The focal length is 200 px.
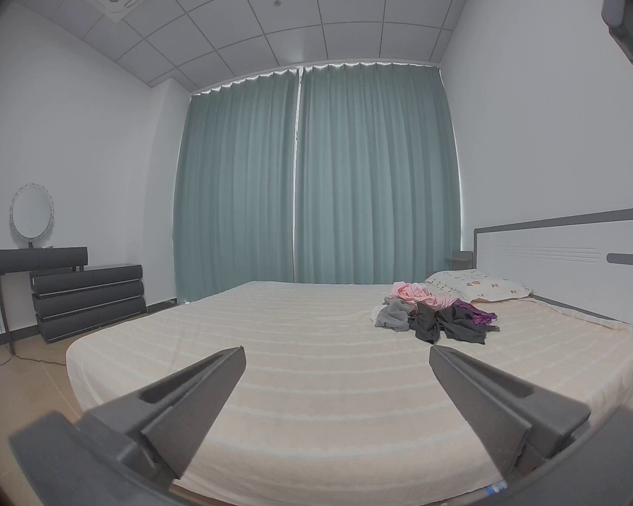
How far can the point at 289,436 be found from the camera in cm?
27.7

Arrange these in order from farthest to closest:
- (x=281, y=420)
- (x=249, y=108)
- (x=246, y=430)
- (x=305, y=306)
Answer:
(x=249, y=108) > (x=305, y=306) > (x=281, y=420) > (x=246, y=430)

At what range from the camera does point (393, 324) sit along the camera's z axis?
2.291 ft

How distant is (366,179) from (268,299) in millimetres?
1438

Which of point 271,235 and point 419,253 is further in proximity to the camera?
point 271,235

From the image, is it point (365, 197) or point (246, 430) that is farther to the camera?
point (365, 197)

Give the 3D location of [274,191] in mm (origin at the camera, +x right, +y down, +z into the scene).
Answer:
(-443, -632, 2067)

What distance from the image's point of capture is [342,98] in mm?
1899

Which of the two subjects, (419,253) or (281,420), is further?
(419,253)

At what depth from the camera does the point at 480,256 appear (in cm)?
135.7

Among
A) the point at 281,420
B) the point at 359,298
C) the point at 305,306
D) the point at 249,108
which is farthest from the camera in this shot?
the point at 249,108

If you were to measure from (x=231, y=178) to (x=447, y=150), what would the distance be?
7.720 feet

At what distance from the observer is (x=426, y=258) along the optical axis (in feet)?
6.071

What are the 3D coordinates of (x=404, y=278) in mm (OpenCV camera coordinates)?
(855, 252, 1876)

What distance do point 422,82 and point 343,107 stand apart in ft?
3.285

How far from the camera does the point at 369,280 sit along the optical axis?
1933 millimetres

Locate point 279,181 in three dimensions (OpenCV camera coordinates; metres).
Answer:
(-0.392, -0.734, 2.053)

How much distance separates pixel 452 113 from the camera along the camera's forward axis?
64.14 inches

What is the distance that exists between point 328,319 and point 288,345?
0.884 feet

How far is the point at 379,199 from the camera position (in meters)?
1.883

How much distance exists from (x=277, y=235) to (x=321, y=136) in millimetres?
1128

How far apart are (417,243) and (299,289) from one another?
1.225 m

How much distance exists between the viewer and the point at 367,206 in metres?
1.906
